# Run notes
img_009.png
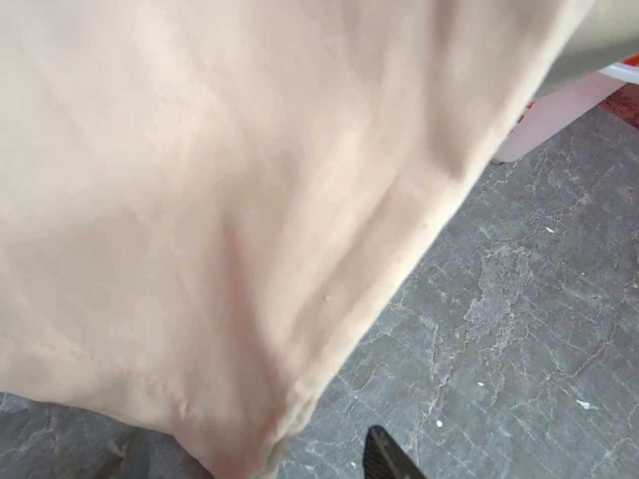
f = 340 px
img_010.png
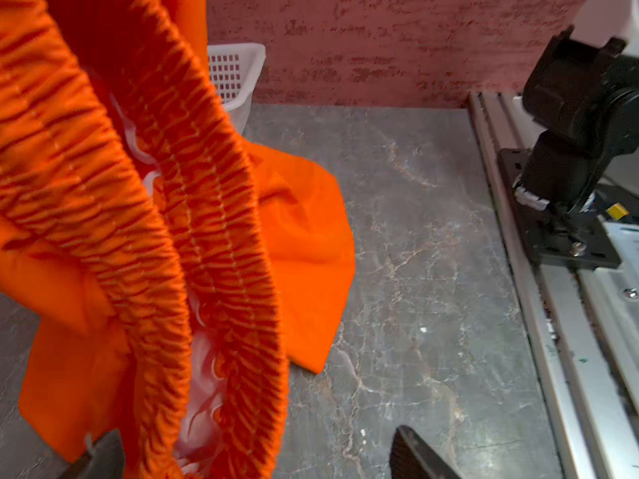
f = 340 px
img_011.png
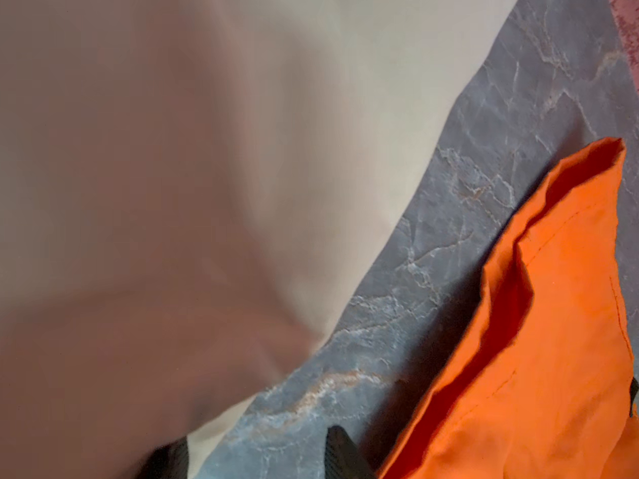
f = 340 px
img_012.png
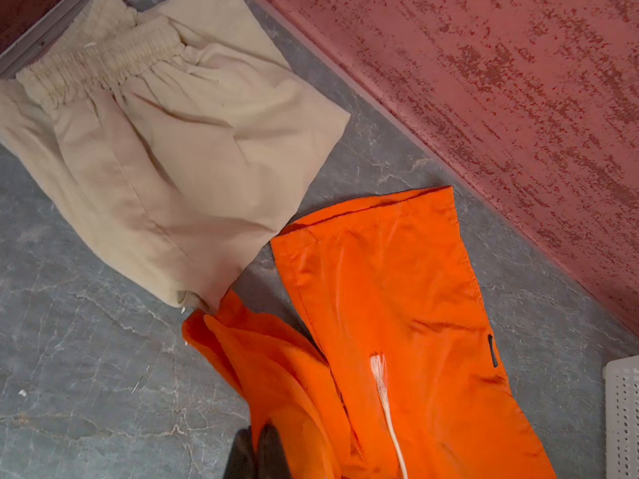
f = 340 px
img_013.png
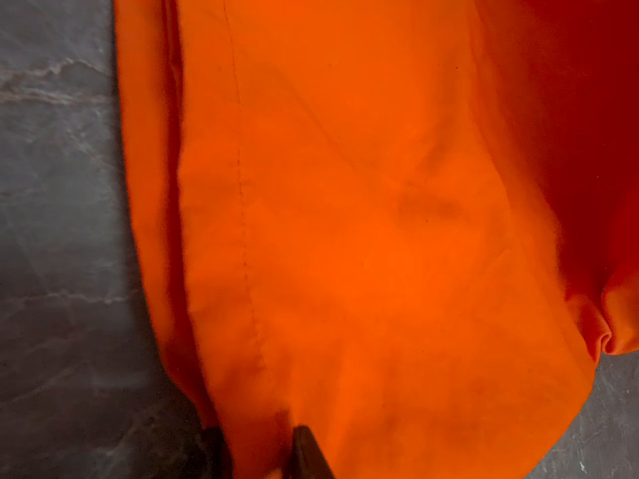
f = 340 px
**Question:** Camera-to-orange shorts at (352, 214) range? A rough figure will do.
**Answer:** roughly 124 millimetres

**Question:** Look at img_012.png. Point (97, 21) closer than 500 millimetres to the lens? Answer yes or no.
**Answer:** yes

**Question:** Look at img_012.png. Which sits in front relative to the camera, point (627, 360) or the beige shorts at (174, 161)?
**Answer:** the beige shorts at (174, 161)

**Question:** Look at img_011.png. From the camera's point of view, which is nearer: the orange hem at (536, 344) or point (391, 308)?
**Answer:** point (391, 308)

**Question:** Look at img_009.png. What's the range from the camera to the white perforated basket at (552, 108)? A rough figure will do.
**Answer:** roughly 302 millimetres

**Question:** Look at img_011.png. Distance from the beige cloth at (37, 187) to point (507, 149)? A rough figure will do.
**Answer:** roughly 201 millimetres

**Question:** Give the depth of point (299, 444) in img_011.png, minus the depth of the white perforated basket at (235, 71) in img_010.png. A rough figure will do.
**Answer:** -474 millimetres

